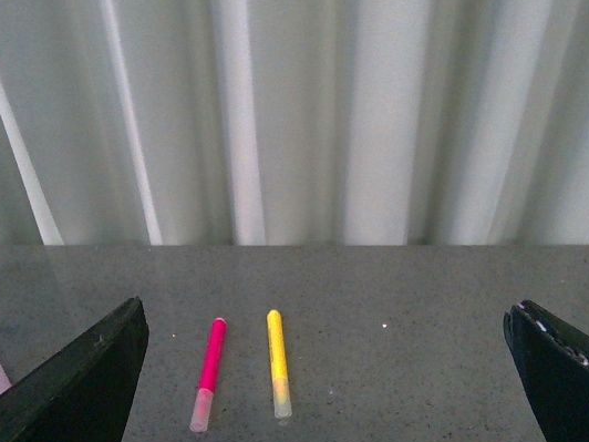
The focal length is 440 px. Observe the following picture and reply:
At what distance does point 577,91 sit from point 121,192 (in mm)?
658

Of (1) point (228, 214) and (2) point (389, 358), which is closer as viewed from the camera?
(2) point (389, 358)

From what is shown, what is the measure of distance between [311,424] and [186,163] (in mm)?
383

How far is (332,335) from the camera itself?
1.615 ft

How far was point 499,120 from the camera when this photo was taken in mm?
550

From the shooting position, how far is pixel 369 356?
467 mm

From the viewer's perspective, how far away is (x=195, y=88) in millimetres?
575

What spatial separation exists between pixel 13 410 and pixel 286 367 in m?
0.400

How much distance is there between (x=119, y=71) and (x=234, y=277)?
29.4 centimetres

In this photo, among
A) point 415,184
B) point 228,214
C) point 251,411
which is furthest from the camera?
point 228,214

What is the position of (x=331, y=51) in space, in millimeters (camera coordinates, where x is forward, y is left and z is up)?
(556, -47, 215)

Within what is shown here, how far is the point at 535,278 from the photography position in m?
0.583

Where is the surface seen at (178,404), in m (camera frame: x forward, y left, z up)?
(0.414, 0.109, -0.174)

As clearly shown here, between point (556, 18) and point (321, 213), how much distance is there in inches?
15.32

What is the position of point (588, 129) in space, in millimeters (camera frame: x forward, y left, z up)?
(582, -387, 121)

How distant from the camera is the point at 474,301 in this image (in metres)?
0.543

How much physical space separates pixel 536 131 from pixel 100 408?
66.4 centimetres

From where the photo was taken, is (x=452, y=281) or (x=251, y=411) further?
(x=452, y=281)

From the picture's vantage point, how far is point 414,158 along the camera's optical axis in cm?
58.6

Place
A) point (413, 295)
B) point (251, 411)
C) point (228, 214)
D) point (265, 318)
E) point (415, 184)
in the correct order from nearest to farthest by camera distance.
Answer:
point (251, 411) → point (265, 318) → point (413, 295) → point (415, 184) → point (228, 214)

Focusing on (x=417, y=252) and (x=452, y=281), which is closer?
(x=452, y=281)

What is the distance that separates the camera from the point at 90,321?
51.4 centimetres

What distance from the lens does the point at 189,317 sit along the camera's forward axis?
0.521 m
